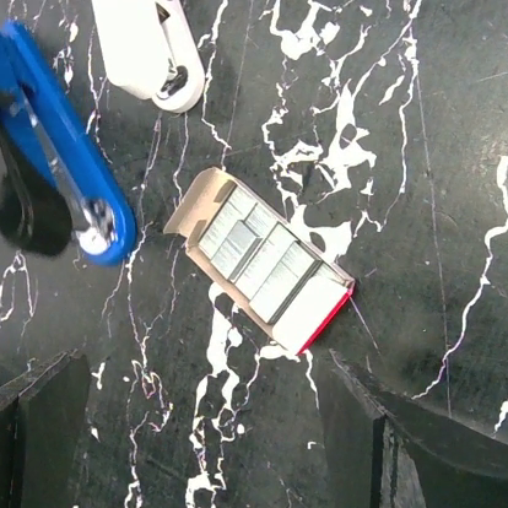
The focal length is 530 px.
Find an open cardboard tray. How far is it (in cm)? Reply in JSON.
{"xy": [263, 258], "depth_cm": 22.4}
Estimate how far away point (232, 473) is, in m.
0.254
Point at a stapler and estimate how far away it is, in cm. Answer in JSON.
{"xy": [54, 136], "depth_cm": 26.8}
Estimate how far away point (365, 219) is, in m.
0.208
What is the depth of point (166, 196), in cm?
25.9
